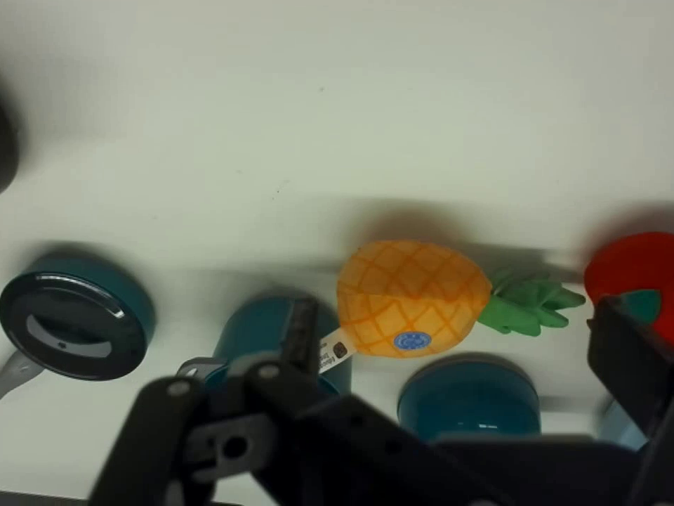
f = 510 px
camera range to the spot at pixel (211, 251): 16in
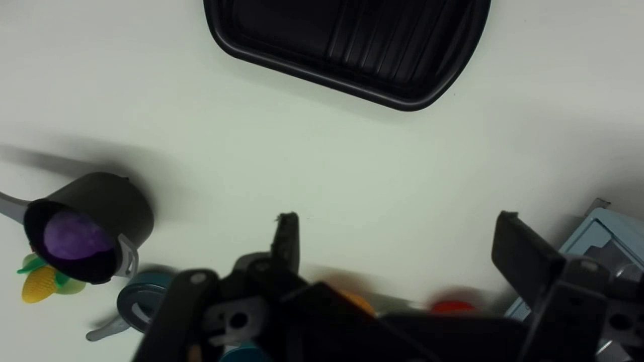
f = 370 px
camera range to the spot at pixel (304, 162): 18in
